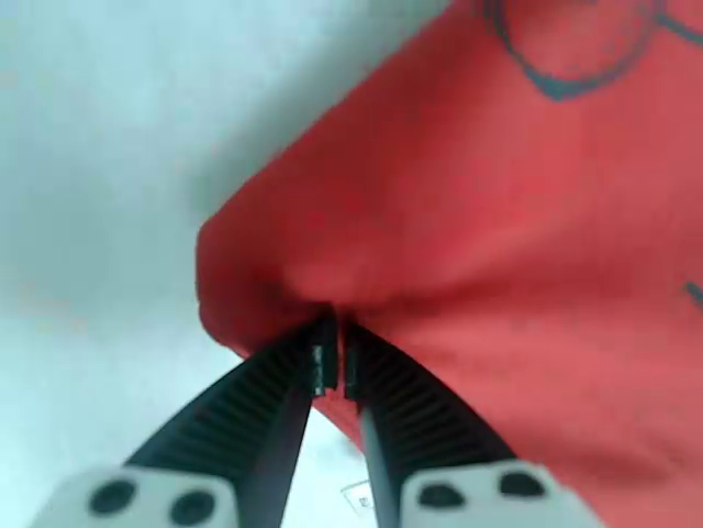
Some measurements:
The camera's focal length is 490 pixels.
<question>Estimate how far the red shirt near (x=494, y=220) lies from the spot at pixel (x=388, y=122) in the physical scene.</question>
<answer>about 0.04 m</answer>
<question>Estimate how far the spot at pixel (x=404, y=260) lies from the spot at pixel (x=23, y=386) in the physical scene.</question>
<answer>about 0.12 m</answer>
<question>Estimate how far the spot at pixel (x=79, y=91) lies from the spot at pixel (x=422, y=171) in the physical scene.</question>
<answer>about 0.08 m</answer>
